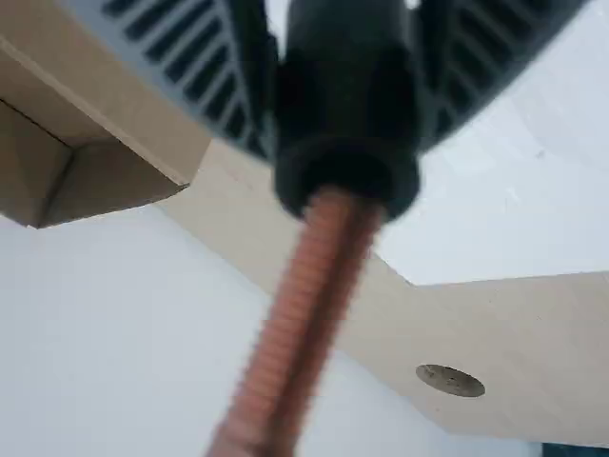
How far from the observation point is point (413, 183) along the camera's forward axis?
0.103m

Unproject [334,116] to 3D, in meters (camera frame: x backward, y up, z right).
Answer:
(-0.098, 0.024, 0.008)

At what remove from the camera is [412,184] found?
10.2 cm

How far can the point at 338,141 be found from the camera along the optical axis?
9.6cm

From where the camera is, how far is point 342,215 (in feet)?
0.310

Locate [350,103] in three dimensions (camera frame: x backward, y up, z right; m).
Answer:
(-0.099, 0.027, 0.012)

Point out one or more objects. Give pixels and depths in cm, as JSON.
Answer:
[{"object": "sleeve", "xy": [347, 114], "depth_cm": 9.7}]

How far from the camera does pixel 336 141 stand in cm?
9.6

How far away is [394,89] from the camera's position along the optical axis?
4.03 inches

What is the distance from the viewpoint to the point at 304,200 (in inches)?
4.23

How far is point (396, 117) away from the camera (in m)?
0.100
